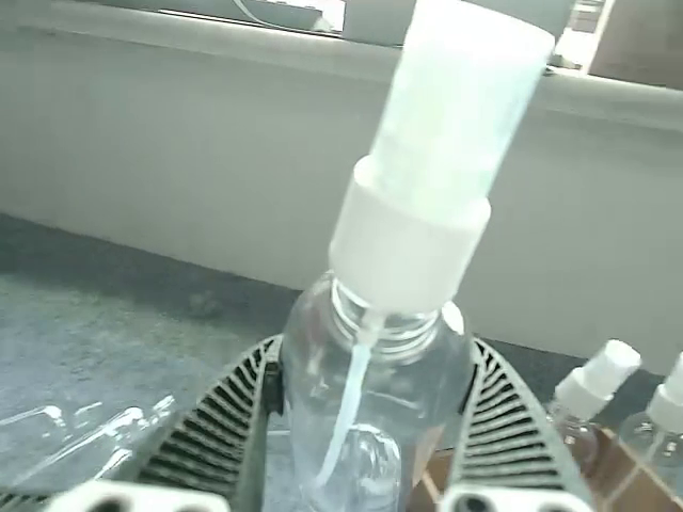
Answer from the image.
Prompt: Which is the more faraway one, pixel (343, 446) or pixel (227, 337)?
Response: Looks like pixel (227, 337).

Prompt: Tell me the distance between the camera and pixel (66, 274). Measure in inches. Roughly is fine.
Response: Depth: 21 inches.

Prompt: Find the depth of pixel (505, 314). Measure in inches. Roughly is fine.
Response: The camera is 20 inches from pixel (505, 314).

Prompt: Please identify which of pixel (575, 427) and pixel (569, 352) is nearest the camera.
Response: Pixel (575, 427).

Prompt: Is pixel (100, 450) more than 20 inches from where the picture was taken? Reply YES or NO.
Response: NO

Prompt: Pixel (505, 314) from pixel (575, 427), distance? Measure in inches. Roughly is fine.
Response: It's about 10 inches.

